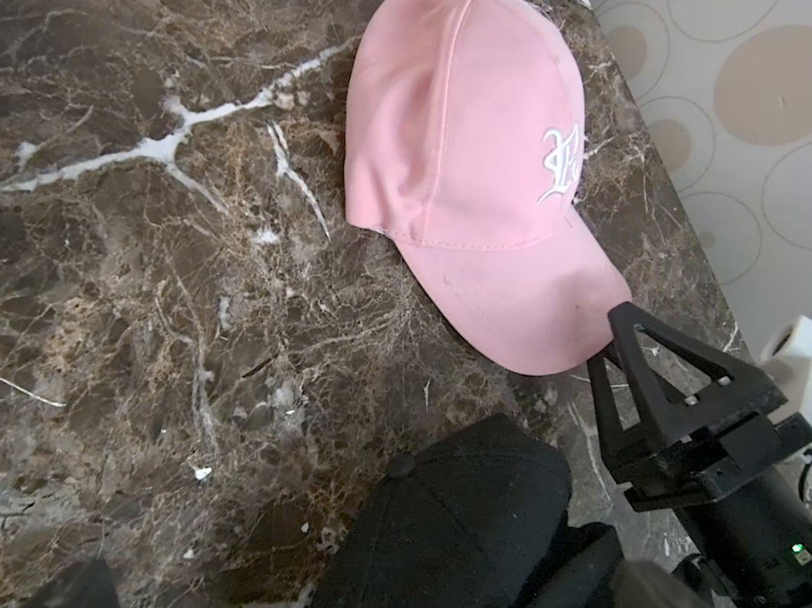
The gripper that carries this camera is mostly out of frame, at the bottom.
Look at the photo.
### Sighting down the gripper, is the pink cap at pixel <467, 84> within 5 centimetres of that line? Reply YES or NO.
NO

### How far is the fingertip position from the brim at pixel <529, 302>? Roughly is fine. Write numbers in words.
twenty-six centimetres

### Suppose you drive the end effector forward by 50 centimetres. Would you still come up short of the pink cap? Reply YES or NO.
NO

